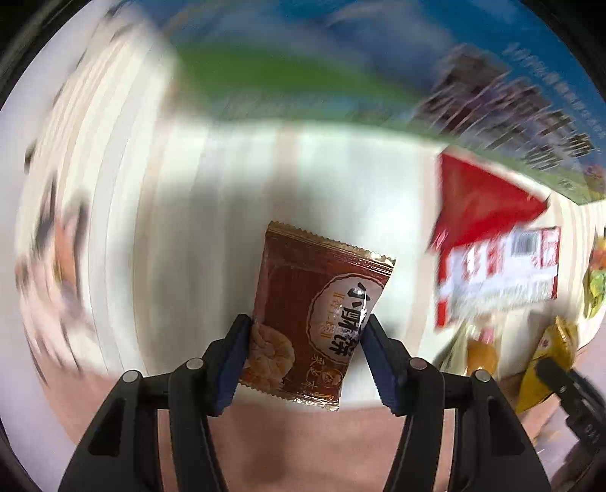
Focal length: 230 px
Input: Guess how far the spot at pixel (324, 151) is from the lens. Tell me briefly.
Output: I'd estimate 0.105 meters.
Input: What depth would a depth sensor at the camera report for the spot at pixel (439, 241)? Tell me briefly.
Output: Looks like 0.106 meters.
Input: Please tell me the depth of the spot at pixel (291, 454) as seen from the camera. Tell me briefly.
Output: Approximately 0.116 meters.
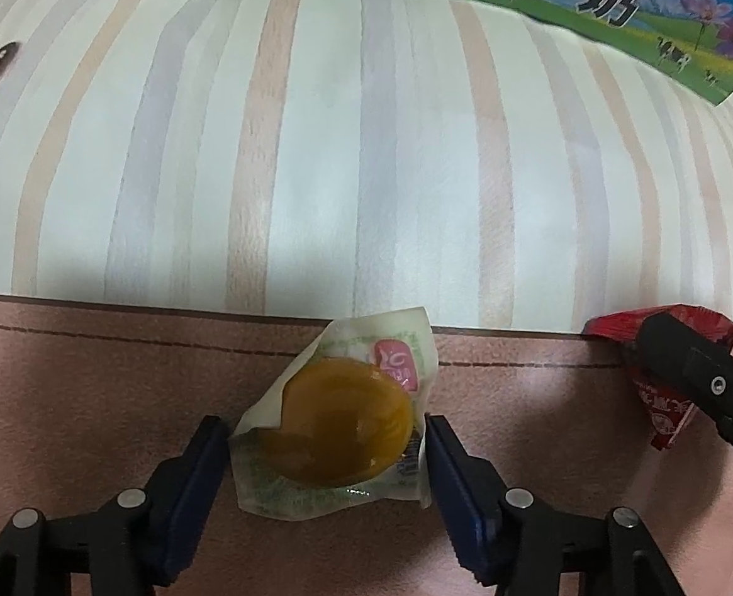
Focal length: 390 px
Input: Guess how far the spot at pixel (477, 26) is from the lens. Tell me briefly.
Output: I'd estimate 0.162 meters.
Input: What depth would a depth sensor at the camera report for the spot at pixel (307, 550)? Tell me briefly.
Output: Looks like 0.110 meters.
Input: Please tell me the depth of the spot at pixel (92, 201) as seen from the camera. Tell me briefly.
Output: Approximately 0.116 meters.
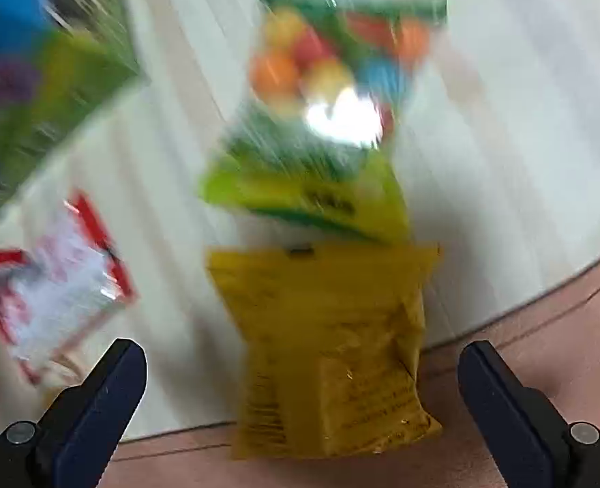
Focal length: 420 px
Input: Guess how far the spot at pixel (371, 368) is from the lens. Tell me briefly.
Output: I'd estimate 0.135 meters.
Input: What depth would a depth sensor at the camera report for the spot at pixel (271, 7)? Tell me briefly.
Output: Looks like 0.148 meters.
Input: Please tell me the depth of the spot at pixel (36, 476) as seen from the camera. Tell me briefly.
Output: Approximately 0.062 meters.
